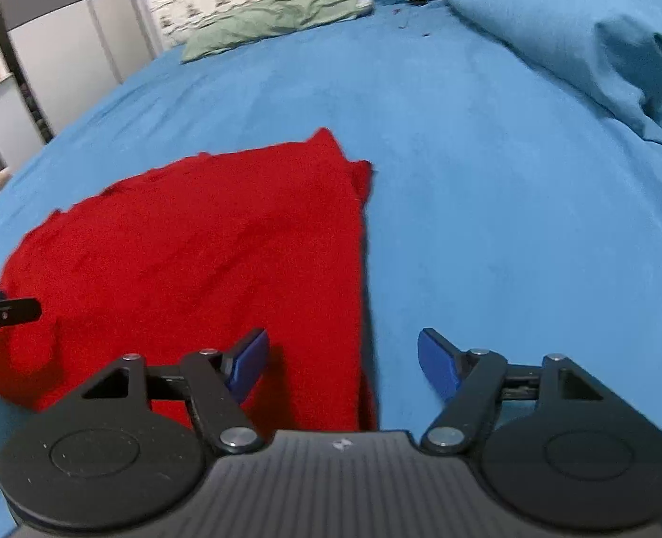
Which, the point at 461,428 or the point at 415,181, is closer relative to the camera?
the point at 461,428

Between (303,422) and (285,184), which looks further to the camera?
(285,184)

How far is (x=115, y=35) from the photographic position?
3.850 ft

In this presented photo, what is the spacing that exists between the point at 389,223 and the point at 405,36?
622 mm

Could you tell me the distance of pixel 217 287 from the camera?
193mm

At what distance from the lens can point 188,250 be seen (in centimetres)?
21.9

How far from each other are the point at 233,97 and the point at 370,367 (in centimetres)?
54.2

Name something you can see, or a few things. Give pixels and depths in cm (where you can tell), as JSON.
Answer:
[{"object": "sheet", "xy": [501, 196], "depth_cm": 22.4}, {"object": "wardrobe", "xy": [66, 26]}]

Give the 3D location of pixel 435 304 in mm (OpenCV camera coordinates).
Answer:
(55, 19, 181)

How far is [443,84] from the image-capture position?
0.380 metres

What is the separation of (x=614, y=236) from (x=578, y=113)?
184 millimetres

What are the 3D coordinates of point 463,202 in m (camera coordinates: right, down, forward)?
(0.092, -0.046, 0.229)

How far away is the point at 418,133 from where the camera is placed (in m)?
0.307

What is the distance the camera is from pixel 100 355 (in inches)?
6.92

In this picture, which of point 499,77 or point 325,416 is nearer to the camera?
point 325,416

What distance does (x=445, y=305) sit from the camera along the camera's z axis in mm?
179

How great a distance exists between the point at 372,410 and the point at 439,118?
292mm

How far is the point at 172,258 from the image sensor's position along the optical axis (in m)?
0.218
